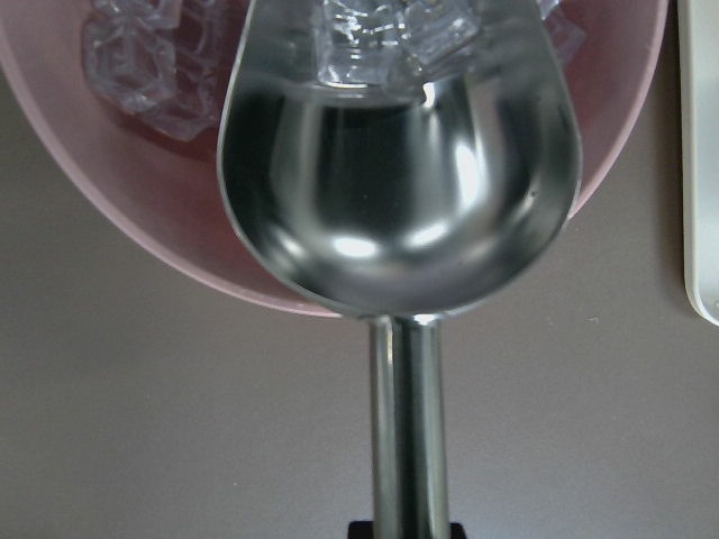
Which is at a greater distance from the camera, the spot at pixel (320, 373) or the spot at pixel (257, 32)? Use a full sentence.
Between the spot at pixel (320, 373) and the spot at pixel (257, 32), the more distant from the lens is the spot at pixel (320, 373).
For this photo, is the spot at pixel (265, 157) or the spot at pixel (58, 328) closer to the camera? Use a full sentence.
Between the spot at pixel (265, 157) and the spot at pixel (58, 328), the one closer to the camera is the spot at pixel (265, 157).
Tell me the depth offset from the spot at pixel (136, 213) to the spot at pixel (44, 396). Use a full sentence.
How much farther the spot at pixel (44, 396) is than the spot at pixel (136, 213) from the camera: 9cm.
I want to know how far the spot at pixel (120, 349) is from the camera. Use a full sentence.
From the look of it, the spot at pixel (120, 349) is 24cm from the camera.
